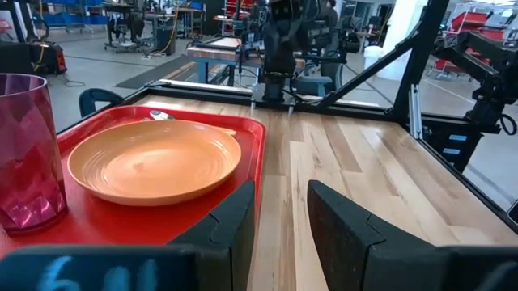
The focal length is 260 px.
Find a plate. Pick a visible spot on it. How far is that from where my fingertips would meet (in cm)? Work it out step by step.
Where the fingertips would meet: pixel (285, 193), depth ≈ 11.0 cm
Plate: pixel (154, 162), depth ≈ 43.4 cm
Forward = object depth - fingertip depth = 43.4 - 11.0 = 32.4 cm
Right of the fingertips ≈ -18.7 cm
Down from the fingertips ≈ 0.6 cm
Straight-line distance = √(forward² + right² + down²) = √(32.4² + (-18.7)² + 0.6²) = 37.4 cm
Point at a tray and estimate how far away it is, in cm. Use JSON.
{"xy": [99, 222], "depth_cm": 31.1}
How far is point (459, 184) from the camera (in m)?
0.473
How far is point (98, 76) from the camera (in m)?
3.580
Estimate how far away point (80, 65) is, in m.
4.002
